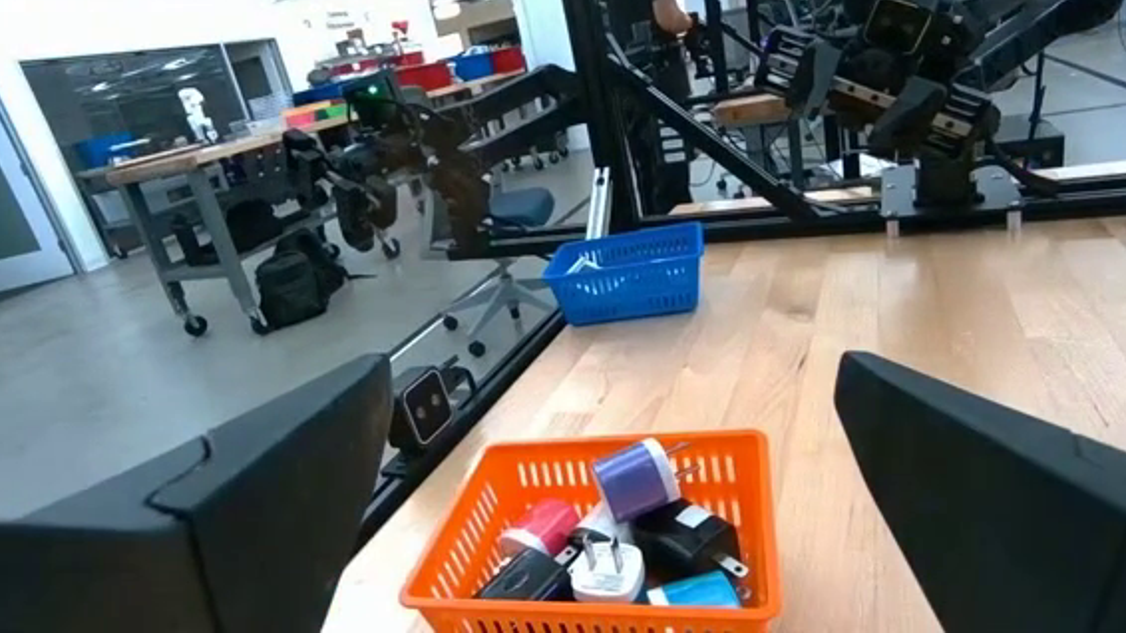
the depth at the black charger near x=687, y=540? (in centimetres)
28.6 centimetres

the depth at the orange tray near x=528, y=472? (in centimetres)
34.6 centimetres

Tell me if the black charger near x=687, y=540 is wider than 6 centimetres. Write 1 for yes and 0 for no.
0

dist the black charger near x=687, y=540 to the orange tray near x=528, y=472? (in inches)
3.8 inches

